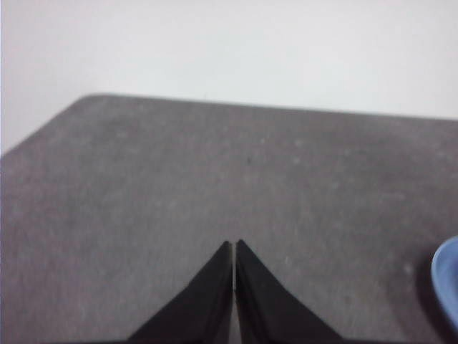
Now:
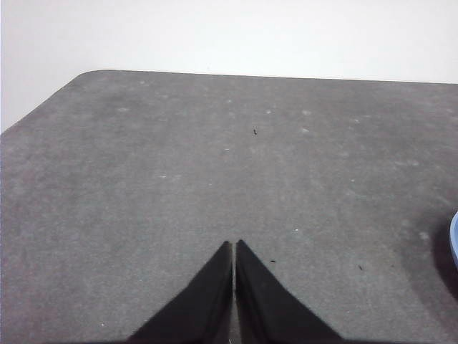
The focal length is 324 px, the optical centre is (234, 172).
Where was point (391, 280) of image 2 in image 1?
[375, 312]
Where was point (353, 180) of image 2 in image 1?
[341, 212]
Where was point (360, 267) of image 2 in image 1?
[346, 298]
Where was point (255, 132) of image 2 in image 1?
[249, 161]
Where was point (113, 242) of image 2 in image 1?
[108, 268]
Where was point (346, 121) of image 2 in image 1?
[336, 153]
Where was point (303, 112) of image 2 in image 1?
[296, 142]
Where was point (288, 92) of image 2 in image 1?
[282, 122]
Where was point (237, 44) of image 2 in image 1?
[234, 75]
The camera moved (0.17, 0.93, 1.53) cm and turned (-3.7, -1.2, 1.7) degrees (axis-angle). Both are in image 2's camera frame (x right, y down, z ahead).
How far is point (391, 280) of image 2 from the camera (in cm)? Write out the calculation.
In image 1: (375, 312)
Lens distortion: small
Corrected for the turn = (375, 312) rotated by (3.7, 1.2, -1.7) degrees = (383, 285)
Shift in x = 383 − 391 = -8 px, too small to triangulate
Depth ≈ 26.0 cm
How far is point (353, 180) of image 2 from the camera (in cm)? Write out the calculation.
In image 1: (341, 212)
Lens distortion: small
Corrected for the turn = (341, 212) rotated by (3.7, 1.2, -1.7) degrees = (349, 188)
Shift in y = 188 − 180 = 8 px, too small to triangulate
Depth ≈ 37.9 cm
